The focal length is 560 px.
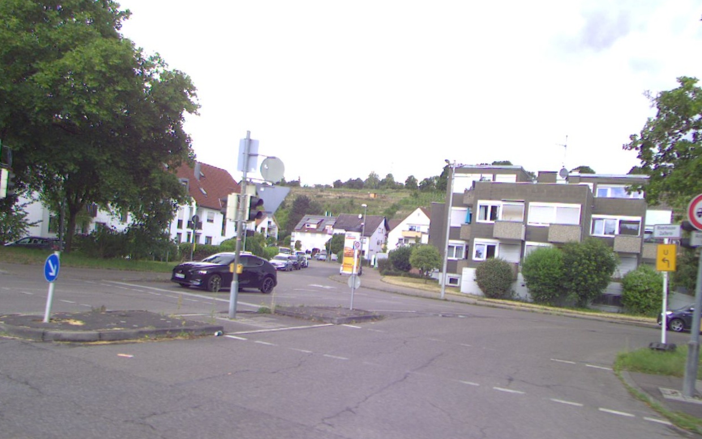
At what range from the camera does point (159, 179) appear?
25.0m

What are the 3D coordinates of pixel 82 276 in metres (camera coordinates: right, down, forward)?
(-9.34, 1.92, 19.35)

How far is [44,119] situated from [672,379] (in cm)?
1867

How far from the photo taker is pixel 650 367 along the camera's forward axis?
10.7 metres

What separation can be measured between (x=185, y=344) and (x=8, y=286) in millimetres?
7684

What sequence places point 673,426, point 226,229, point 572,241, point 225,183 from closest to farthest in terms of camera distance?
point 673,426 < point 572,241 < point 226,229 < point 225,183

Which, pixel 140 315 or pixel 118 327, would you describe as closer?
pixel 118 327

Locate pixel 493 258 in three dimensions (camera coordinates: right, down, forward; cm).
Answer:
(985, 262, 3840)

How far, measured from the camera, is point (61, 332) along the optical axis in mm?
7756

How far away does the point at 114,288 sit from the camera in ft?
55.4

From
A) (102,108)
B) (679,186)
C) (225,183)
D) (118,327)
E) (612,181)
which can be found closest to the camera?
(118,327)

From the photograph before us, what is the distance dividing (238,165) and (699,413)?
9928 mm

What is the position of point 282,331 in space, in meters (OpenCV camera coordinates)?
(-1.43, 2.24, 11.48)

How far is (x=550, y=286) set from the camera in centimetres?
3487

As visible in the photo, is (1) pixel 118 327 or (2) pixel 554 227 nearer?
(1) pixel 118 327

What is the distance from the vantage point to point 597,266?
33.7m

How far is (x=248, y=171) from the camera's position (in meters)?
12.8

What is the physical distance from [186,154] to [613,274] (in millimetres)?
25716

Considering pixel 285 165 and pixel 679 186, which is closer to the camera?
pixel 285 165

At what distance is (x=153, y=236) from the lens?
90.5 feet

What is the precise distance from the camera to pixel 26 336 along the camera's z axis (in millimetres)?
7575

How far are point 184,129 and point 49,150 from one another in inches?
184

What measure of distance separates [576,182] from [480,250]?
10348 millimetres
